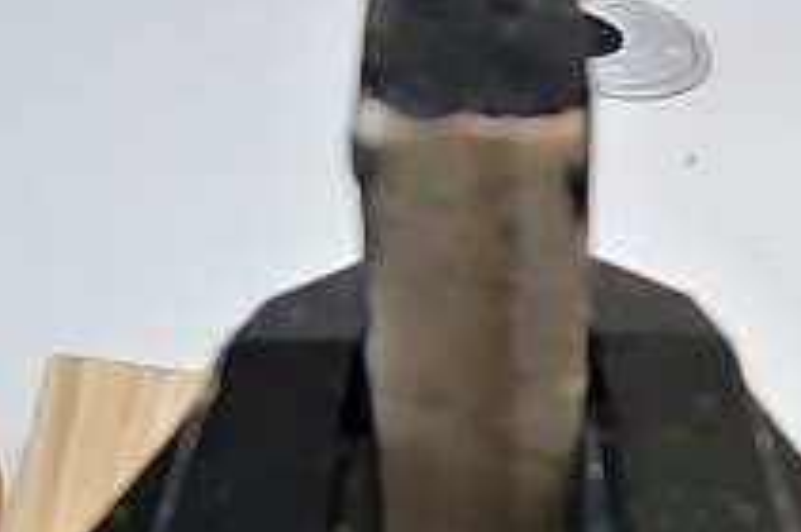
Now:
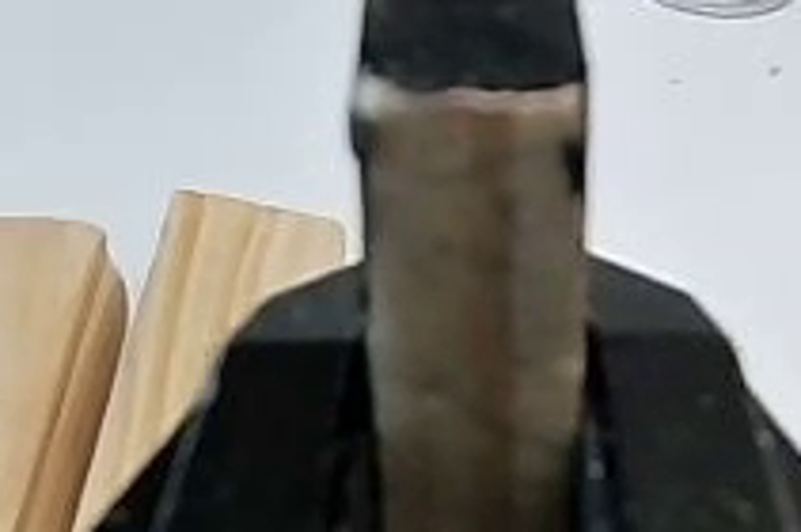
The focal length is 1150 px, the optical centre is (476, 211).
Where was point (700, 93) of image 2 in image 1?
[617, 187]
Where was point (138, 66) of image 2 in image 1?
[17, 184]
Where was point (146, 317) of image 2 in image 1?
[20, 504]
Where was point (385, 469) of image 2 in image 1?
on the gripper
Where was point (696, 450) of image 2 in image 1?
on the gripper
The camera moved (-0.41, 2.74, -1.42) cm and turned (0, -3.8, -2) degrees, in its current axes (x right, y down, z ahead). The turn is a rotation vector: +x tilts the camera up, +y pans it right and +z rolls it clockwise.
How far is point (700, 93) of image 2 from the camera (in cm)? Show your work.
In image 1: (617, 187)
Lens distortion: small
Corrected for the turn = (617, 187) rotated by (0, 3.8, 2) degrees = (696, 193)
Parallax in y = 193 - 93 = 100 px
Pixels from centre = 193 - 211 = -18 px
Depth = (focal length * move down - pixels from centre * move ahead) / parallax = (1150 * 2.74 - (-18) * (-1.42)) / 100 = (3151 - 25.56) / 100 = 3125.44 / 100 = 31.3 cm
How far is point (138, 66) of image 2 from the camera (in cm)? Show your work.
In image 1: (17, 184)
Lens distortion: small
Corrected for the turn = (17, 184) rotated by (0, 3.8, 2) degrees = (104, 170)
Parallax in y = 170 - 66 = 104 px
Pixels from centre = 170 - 211 = -41 px
Depth = (focal length * move down - pixels from centre * move ahead) / parallax = (1150 * 2.74 - (-41) * (-1.42)) / 104 = (3151 - 58.22) / 104 = 3092.78 / 104 = 29.7 cm
